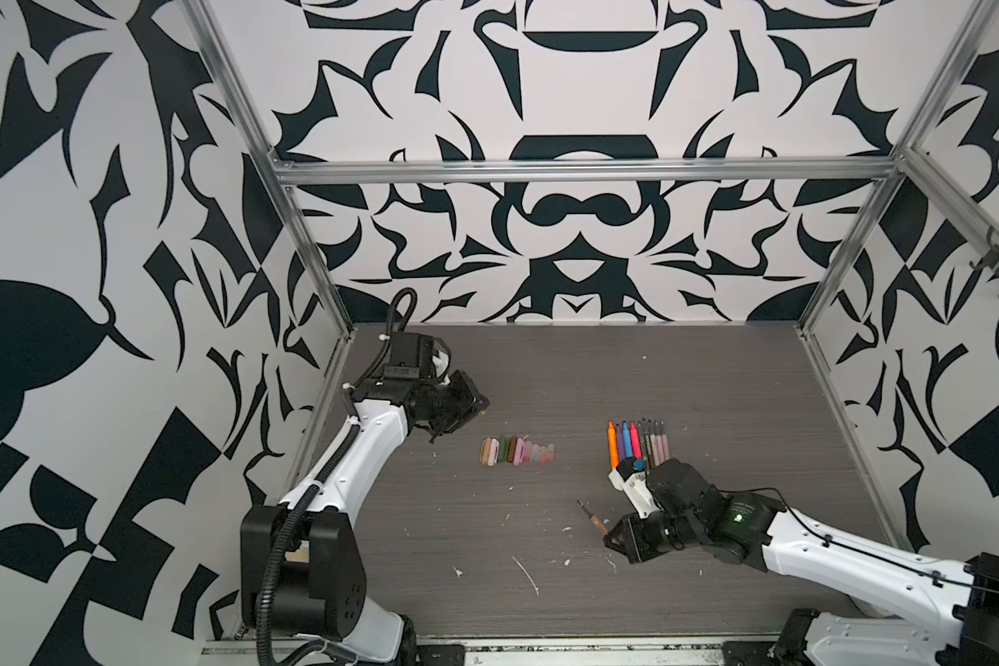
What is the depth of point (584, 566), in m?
0.862
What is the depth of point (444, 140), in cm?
92.1
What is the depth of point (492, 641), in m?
0.785
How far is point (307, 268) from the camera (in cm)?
110.4
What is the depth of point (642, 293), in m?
1.220
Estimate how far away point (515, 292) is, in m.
1.205
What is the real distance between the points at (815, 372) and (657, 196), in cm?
57.9
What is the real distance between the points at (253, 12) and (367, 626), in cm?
93.3
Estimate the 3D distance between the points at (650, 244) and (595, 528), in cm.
64.5
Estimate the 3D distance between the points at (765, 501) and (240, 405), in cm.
87.5
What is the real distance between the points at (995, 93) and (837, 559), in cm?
79.0
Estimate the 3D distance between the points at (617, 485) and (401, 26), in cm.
79.7
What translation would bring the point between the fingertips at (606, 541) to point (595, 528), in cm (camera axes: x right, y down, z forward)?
-1.7, -1.6, 1.1
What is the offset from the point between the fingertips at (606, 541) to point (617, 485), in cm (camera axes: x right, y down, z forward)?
1.2, -9.7, -3.5
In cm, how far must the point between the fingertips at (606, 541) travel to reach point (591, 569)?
10.9
